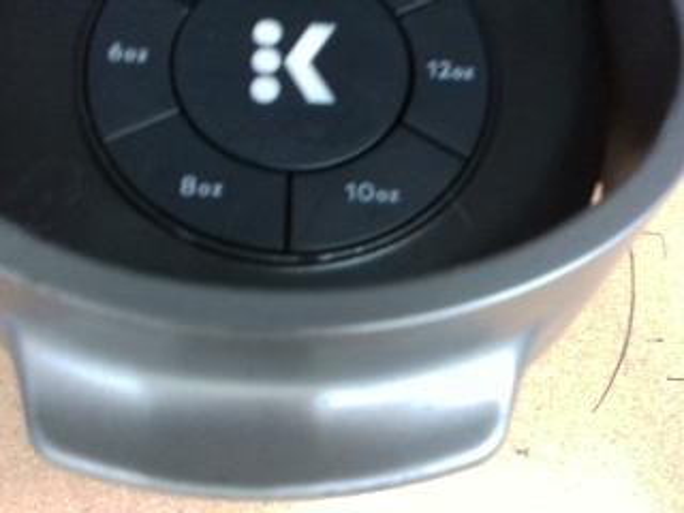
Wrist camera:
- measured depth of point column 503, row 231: 0.102 metres.
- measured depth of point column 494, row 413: 0.073 metres.
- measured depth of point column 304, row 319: 0.061 metres.
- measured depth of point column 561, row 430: 0.401 metres.
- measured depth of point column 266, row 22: 0.109 metres.
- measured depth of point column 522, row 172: 0.106 metres.
